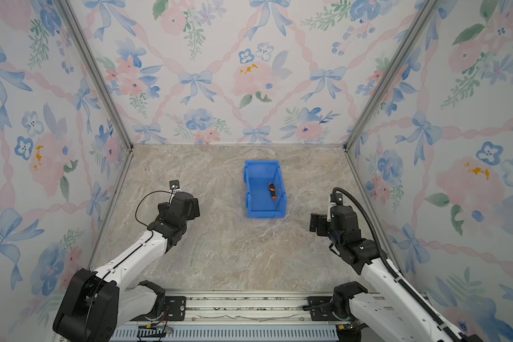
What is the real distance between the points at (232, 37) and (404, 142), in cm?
76.5
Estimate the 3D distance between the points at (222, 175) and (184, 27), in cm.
62.0
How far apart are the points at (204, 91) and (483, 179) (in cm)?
95.2
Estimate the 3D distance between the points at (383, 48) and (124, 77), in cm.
102.9
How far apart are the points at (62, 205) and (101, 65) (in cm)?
56.3
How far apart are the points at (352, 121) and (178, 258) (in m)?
1.025
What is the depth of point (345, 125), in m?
1.169
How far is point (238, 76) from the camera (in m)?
0.965
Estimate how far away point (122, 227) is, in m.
0.936
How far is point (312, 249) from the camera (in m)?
0.882
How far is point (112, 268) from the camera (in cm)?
45.9
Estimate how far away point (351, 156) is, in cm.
123.3
